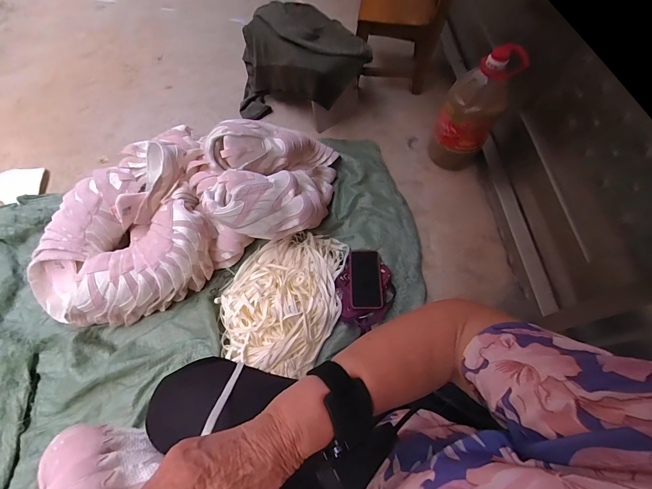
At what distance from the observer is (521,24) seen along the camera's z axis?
3.155 ft

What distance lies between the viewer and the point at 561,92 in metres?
0.807

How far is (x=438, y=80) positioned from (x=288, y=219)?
2.492 ft

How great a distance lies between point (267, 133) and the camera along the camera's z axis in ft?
2.718

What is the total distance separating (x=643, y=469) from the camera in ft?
0.492

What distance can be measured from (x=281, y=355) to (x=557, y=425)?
0.652 meters

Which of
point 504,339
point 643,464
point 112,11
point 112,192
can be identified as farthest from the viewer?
point 112,11

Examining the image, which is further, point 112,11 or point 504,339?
point 112,11

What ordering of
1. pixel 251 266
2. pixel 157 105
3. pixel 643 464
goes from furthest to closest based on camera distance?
pixel 157 105, pixel 251 266, pixel 643 464

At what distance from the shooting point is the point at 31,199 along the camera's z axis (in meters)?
0.978

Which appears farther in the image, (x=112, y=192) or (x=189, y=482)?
(x=112, y=192)

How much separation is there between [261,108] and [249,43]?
200 mm

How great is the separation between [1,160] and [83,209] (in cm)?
65.0

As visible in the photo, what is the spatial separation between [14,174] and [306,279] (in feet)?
3.296

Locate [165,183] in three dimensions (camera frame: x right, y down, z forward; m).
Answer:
(-0.387, -0.147, 0.778)

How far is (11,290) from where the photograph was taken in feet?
2.814

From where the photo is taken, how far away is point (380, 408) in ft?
0.867

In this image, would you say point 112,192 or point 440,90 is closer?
point 112,192

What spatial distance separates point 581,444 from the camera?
177 mm

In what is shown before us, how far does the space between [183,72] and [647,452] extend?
148.5cm

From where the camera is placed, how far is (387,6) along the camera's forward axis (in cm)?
98.1

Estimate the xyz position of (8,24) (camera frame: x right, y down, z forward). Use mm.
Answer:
(-1355, -935, 1379)

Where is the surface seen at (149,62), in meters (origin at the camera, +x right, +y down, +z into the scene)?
(-0.682, -0.704, 1.254)
